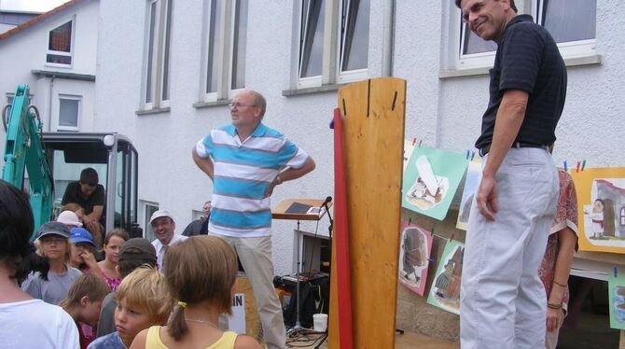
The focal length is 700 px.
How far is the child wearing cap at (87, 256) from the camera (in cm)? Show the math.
Edge pixels: (83, 227), (98, 277)
Actual span ≈ 37.6 cm
Apparent span = √((98 − 83)² + (277 − 227)²) = 52 px
Distance = focal length × actual span ÷ apparent span = 700 × 37.6 ÷ 52 = 506.2 cm
